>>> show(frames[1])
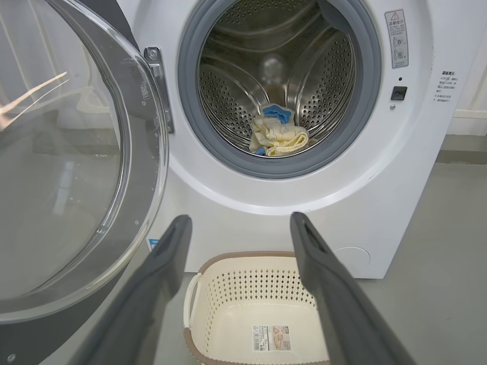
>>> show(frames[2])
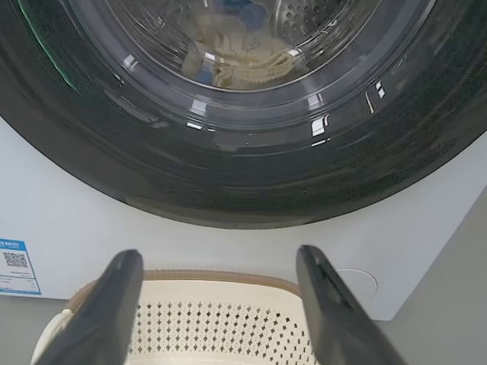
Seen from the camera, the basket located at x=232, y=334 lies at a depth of 493 millimetres.
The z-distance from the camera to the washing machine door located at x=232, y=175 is 361 millimetres.
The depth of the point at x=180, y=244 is 457 millimetres.
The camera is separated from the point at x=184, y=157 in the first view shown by 471 millimetres.
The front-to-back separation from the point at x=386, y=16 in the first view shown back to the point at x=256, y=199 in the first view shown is 183 millimetres.
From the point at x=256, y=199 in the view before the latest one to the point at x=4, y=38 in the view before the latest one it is 419 millimetres.
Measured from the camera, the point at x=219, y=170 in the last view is 359 millimetres away.
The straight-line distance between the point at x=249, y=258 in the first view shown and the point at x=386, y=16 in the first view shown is 481 millimetres.
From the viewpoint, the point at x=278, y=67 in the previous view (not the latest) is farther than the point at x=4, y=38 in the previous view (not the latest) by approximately 505 millimetres.
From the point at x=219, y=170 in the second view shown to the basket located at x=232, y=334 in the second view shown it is 248 millimetres.
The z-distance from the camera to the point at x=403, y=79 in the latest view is 335 millimetres.
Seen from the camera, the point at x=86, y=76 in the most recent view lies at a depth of 321 millimetres.
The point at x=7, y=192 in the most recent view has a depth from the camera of 397 millimetres.
